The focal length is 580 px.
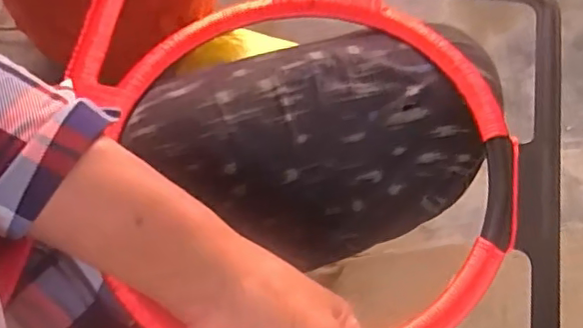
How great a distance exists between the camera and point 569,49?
1.012 m

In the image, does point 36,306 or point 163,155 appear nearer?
point 36,306

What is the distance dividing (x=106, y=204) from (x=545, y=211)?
10.30 inches

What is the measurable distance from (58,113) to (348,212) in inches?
7.98

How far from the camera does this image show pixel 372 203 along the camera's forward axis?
41.7 centimetres

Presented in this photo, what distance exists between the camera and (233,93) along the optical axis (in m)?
0.393

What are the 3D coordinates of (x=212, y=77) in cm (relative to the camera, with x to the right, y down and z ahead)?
(-5.3, -5.7, 40.2)

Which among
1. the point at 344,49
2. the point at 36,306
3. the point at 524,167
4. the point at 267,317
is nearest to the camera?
the point at 267,317

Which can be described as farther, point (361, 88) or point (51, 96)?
point (361, 88)

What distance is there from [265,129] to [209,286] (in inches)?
4.89

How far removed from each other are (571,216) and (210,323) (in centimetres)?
69.9

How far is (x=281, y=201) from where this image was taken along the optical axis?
0.405 meters

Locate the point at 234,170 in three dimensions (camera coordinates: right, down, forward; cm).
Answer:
(-3.8, 0.5, 38.8)

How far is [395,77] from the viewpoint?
1.310 feet

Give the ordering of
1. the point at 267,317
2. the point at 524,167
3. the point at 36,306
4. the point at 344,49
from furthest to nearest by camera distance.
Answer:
the point at 344,49 → the point at 524,167 → the point at 36,306 → the point at 267,317

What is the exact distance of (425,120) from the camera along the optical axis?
396mm

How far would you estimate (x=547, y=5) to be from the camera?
421 mm

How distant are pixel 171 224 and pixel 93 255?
51 mm

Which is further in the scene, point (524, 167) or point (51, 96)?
point (524, 167)

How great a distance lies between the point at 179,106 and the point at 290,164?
8.2 cm

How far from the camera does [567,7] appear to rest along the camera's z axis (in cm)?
104.1

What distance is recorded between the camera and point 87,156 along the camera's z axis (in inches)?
12.36

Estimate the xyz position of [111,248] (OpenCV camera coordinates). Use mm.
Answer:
(-97, 46, 314)
